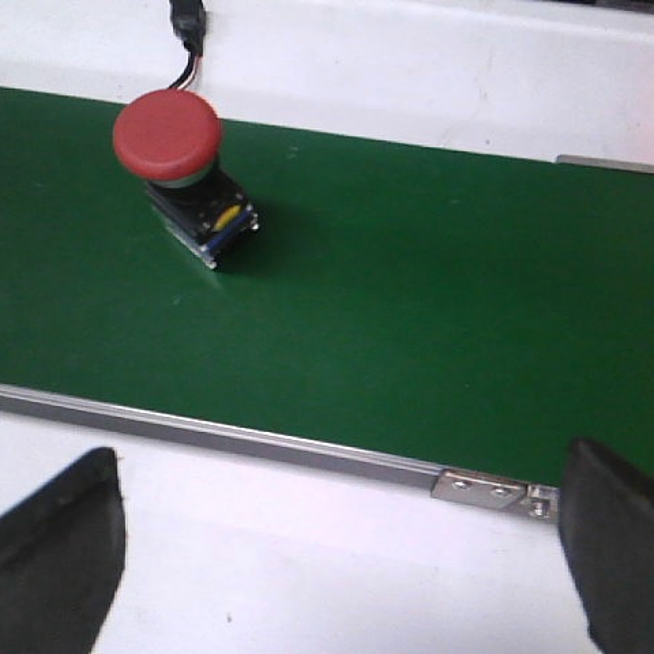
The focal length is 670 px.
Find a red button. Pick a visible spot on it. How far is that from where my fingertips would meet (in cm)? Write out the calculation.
Where the fingertips would meet: pixel (356, 496), depth: about 11.7 cm
Red button: pixel (169, 130), depth: about 22.4 cm
Forward = object depth - fingertip depth = 22.4 - 11.7 = 10.7 cm
Right of the fingertips: about -5.9 cm
Down from the fingertips: about -9.2 cm
Distance = sqrt(forward^2 + right^2 + down^2) = sqrt(10.7^2 + (-5.9)^2 + (-9.2)^2) = 15.3 cm
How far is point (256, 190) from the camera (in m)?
0.31
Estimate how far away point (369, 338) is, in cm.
28.3
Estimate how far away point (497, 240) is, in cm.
29.8
